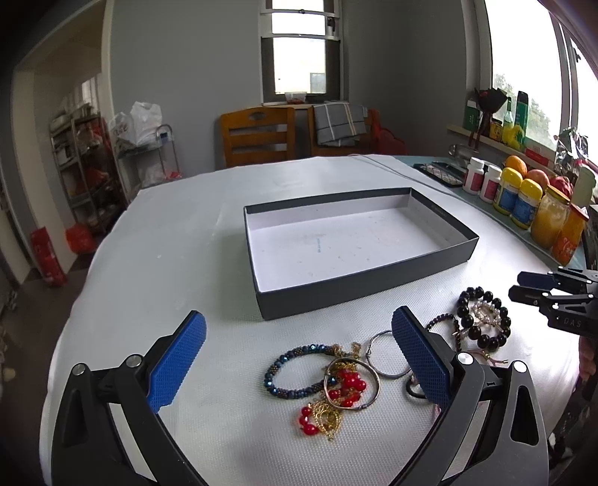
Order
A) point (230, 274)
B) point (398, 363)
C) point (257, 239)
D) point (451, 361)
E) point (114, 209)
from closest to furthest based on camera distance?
point (451, 361), point (398, 363), point (230, 274), point (257, 239), point (114, 209)

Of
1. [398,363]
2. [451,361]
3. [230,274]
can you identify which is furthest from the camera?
[230,274]

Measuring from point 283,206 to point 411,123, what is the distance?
1.247m

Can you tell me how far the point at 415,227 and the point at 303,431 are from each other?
1.073ft

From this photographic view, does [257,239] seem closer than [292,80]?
Yes

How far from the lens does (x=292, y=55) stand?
1.065 m

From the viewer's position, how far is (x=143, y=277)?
0.860 feet

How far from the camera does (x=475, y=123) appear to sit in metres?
0.727

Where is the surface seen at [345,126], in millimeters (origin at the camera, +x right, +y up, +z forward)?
(257, 670, 1143)

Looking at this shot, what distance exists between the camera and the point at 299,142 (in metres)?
1.222

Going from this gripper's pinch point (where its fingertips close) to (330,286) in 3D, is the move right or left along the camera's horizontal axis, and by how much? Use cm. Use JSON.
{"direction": "right", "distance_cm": 2.9}

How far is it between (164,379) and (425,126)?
1430 mm

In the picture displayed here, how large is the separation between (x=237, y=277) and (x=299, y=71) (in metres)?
1.433

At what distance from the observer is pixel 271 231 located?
0.334m

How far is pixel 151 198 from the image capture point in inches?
18.83

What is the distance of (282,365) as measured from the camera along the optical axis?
17.6cm

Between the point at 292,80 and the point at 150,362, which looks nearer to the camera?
the point at 150,362

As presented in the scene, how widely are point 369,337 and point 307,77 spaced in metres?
1.516

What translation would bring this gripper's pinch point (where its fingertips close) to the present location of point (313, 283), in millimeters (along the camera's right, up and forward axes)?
(12, 3, 66)

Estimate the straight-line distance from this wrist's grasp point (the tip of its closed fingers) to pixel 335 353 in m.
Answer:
0.080

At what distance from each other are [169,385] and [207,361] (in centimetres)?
12.8

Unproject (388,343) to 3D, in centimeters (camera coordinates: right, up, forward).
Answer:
(8.2, -8.9, 18.7)

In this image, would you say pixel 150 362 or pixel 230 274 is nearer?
pixel 150 362

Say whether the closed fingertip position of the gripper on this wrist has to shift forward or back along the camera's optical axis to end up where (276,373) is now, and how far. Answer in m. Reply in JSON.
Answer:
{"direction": "forward", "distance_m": 0.040}

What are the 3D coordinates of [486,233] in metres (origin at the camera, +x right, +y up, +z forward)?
(0.357, 0.027, 0.330)

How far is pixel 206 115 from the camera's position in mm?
1065

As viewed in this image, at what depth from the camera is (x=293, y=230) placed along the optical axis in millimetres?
337
